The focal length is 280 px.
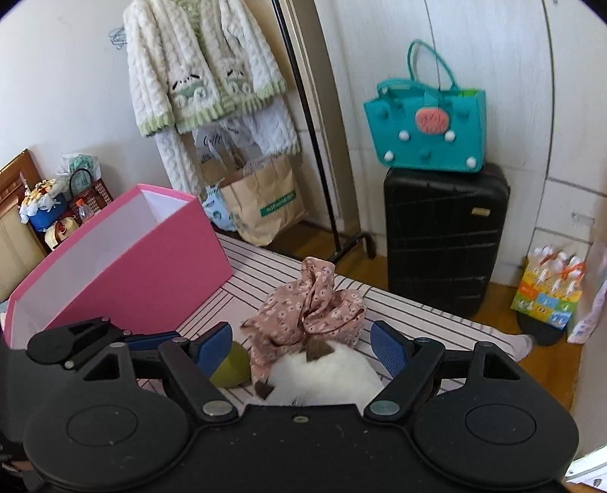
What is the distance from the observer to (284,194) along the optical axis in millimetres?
1190

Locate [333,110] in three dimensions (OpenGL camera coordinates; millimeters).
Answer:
(143, 653, -1075)

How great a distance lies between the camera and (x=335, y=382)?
0.14 metres

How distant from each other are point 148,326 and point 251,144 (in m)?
1.31

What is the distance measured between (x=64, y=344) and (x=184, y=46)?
98.8 centimetres

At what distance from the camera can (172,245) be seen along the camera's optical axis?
26.0 centimetres

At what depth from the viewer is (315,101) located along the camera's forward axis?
1.01 metres

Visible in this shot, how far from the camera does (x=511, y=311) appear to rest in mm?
833

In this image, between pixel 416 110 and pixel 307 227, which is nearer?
pixel 416 110

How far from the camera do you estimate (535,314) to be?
0.74m

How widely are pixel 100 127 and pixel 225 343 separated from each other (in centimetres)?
155.7

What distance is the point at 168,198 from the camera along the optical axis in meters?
0.33

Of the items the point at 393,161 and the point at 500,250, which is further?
the point at 500,250

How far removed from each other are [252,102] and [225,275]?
2.887ft

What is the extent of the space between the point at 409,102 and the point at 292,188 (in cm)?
70.8

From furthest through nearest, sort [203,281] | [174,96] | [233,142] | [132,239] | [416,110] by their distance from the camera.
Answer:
[233,142] > [174,96] > [416,110] > [132,239] > [203,281]

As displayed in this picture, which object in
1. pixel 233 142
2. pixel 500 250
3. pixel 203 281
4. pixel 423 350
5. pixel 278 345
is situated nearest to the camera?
pixel 423 350

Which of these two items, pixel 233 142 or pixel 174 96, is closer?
pixel 174 96

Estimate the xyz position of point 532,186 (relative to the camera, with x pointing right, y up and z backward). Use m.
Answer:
(0.713, 0.239, -0.629)

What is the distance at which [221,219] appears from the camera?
1352mm

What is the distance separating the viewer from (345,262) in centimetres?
126.5

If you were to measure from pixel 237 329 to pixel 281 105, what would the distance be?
1.07 metres

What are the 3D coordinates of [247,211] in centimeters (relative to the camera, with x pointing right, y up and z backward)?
(-21.6, 21.9, -114.2)
